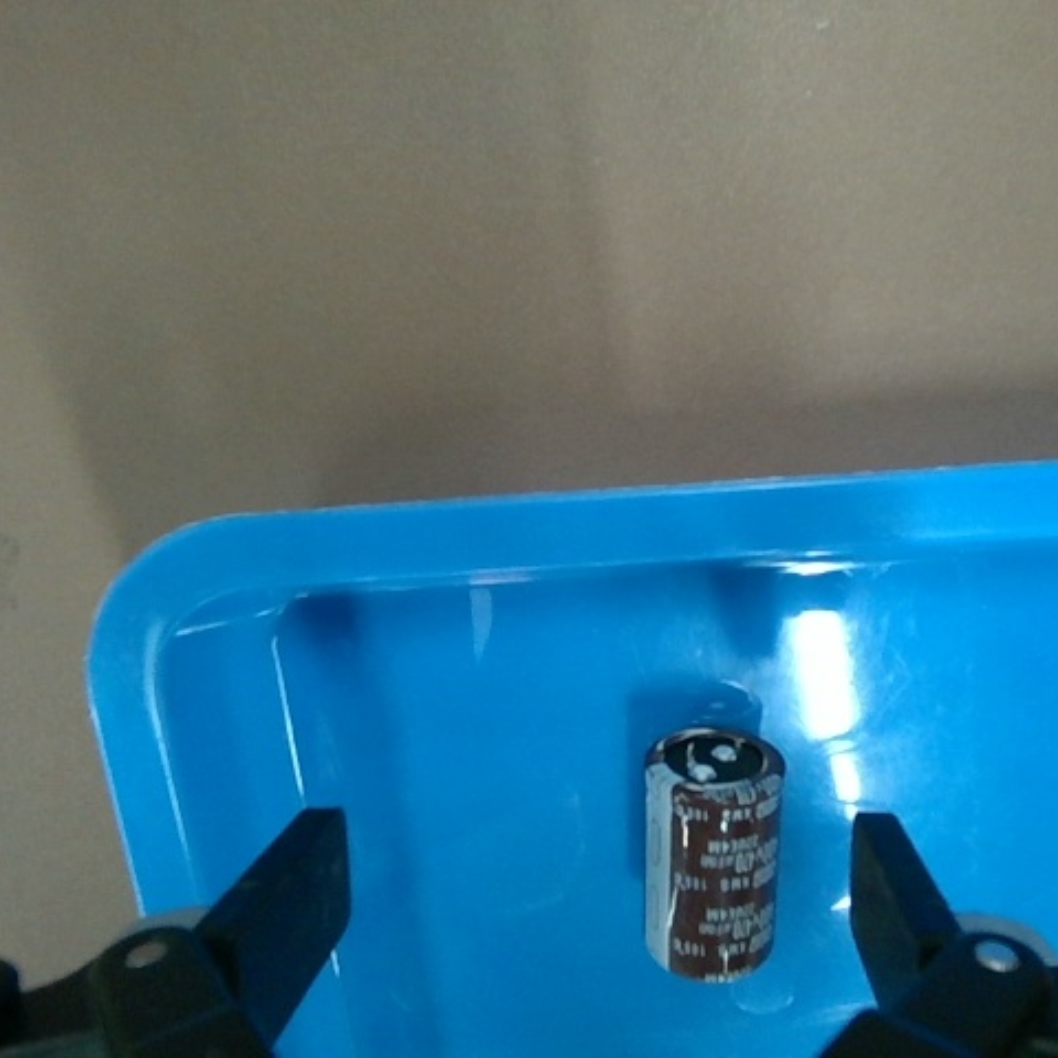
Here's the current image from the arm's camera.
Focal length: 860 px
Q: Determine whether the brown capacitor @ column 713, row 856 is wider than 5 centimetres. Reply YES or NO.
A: NO
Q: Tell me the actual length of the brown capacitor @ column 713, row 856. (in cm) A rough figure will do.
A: Roughly 5 centimetres
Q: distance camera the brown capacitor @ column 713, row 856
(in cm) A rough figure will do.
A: Roughly 17 centimetres
